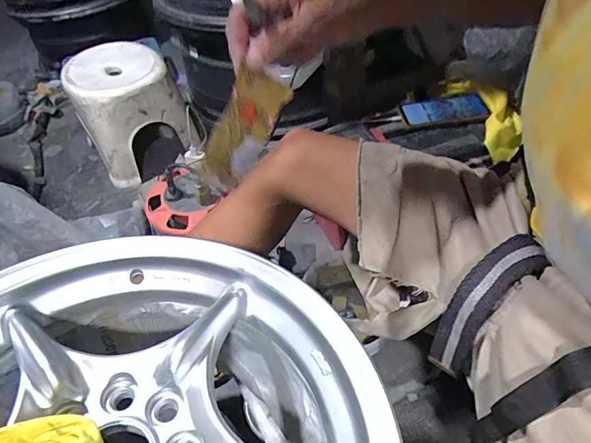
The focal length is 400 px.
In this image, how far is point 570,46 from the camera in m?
0.228

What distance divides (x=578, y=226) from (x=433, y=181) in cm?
27.0

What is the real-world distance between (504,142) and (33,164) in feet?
3.447

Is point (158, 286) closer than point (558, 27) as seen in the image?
No

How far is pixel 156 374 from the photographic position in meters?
0.331

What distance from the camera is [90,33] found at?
113.5 centimetres

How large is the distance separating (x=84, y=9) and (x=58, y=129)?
317 millimetres

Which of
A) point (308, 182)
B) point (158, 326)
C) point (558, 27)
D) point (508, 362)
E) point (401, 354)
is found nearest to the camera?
point (558, 27)

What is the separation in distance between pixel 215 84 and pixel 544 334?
0.863 metres

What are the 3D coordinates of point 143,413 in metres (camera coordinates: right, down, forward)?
(-0.120, 0.152, 0.314)

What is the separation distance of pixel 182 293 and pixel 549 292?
0.341 meters

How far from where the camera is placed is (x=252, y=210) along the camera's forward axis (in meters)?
0.570

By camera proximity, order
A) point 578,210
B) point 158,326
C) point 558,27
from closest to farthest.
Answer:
point 578,210 → point 558,27 → point 158,326

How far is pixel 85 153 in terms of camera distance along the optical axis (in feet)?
3.320

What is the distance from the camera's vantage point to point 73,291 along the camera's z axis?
39.2 centimetres

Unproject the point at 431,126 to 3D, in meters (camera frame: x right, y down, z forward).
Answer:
(0.248, -0.174, 0.726)

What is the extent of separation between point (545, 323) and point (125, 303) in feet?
1.288

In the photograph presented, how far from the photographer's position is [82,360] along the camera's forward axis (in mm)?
327

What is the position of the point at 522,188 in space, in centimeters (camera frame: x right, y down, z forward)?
(23.7, -3.5, 41.5)

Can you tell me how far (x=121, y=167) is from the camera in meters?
0.900

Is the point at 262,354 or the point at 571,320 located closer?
the point at 571,320

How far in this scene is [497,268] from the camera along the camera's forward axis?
348mm

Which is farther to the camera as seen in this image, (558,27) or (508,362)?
(508,362)
